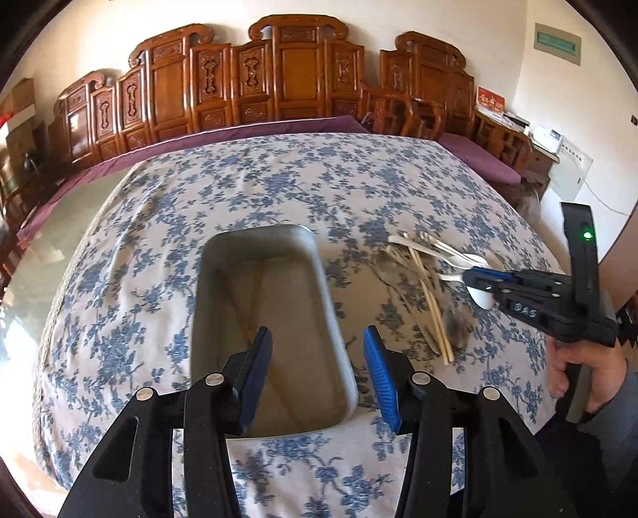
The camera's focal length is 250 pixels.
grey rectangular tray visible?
Yes.
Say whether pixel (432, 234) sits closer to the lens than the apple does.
No apple in view.
